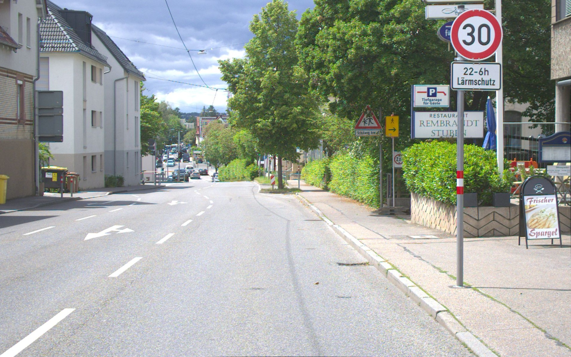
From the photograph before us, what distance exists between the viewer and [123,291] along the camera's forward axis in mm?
12353

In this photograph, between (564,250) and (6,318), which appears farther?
(564,250)

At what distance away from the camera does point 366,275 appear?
14661 mm

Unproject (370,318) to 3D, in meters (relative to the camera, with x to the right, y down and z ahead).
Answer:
(0.89, 1.46, 10.46)

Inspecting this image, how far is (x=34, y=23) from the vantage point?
4290cm

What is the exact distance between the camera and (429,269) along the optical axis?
1439cm

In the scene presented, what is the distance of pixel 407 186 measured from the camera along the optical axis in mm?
30816

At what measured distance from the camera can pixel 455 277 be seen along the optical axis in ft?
44.0

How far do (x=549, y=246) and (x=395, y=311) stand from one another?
7.09 meters

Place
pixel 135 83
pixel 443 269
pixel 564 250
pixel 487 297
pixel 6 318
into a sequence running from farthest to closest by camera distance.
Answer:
pixel 135 83, pixel 564 250, pixel 443 269, pixel 487 297, pixel 6 318

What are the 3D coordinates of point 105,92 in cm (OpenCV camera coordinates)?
(-1148, -525, 6557)

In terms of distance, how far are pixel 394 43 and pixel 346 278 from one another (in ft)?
47.2

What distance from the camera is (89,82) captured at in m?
59.7

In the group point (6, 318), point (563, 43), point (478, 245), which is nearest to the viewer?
point (6, 318)

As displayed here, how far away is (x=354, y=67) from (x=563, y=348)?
67.4ft

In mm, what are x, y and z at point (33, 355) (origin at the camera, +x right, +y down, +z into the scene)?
(-2017, 1449, 8214)

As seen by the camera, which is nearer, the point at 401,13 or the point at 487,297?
the point at 487,297

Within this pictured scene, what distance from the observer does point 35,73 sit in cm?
4323

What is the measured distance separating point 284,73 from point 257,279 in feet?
145

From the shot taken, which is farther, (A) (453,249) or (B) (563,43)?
(B) (563,43)

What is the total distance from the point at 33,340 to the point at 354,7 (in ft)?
70.0

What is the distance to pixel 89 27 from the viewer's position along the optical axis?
211 ft

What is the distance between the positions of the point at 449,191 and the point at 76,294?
1057 cm
